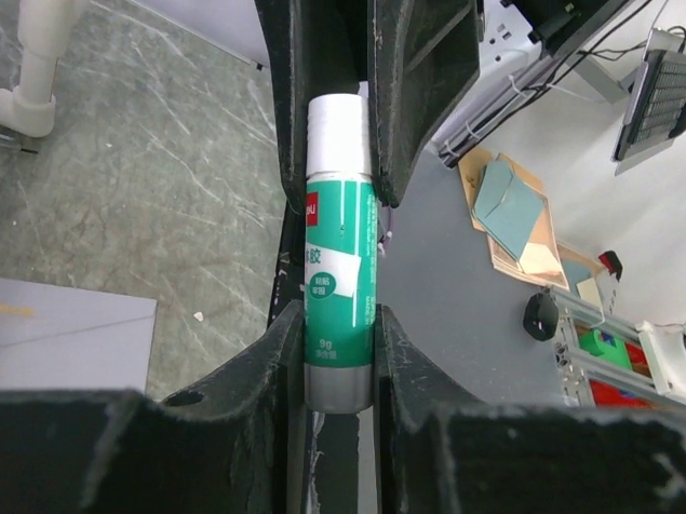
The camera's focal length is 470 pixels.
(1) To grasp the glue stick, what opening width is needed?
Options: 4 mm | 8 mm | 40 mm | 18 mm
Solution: 18 mm
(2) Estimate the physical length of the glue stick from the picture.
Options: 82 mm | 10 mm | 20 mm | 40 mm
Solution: 82 mm
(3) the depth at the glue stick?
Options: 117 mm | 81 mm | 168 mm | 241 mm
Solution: 117 mm
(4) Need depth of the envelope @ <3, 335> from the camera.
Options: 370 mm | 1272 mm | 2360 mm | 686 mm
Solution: 370 mm
